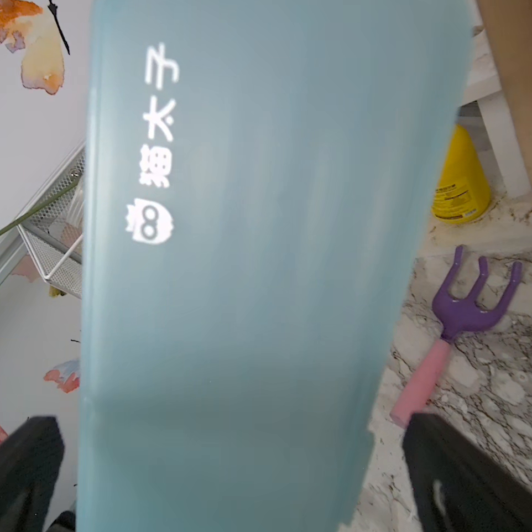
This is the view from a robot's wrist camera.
Q: Where do I need to move, side to side and up and down, to be pointing at the teal pencil case at [280, 63]? Give it in cm.
A: Right 1.0cm, then up 8.3cm.
Q: How far ahead, along the approach direction, is the teal pencil case at [280, 63] from the gripper fingers? Give it in cm.
A: 1.0cm.
